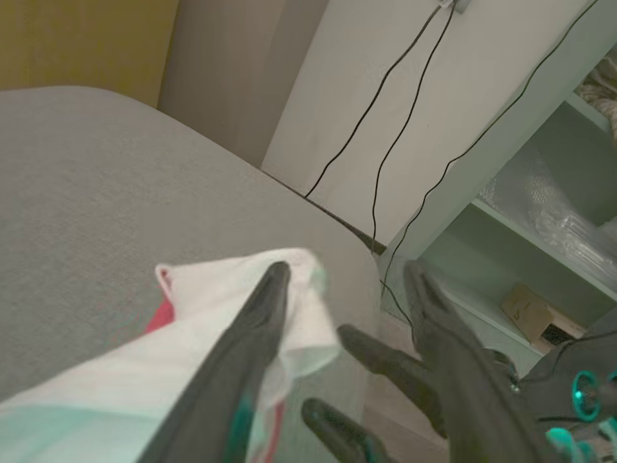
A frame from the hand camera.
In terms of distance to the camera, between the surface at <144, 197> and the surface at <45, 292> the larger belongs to the surface at <144, 197>.
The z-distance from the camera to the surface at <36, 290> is 0.235 m.
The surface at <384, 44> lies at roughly 0.800 m from the camera.
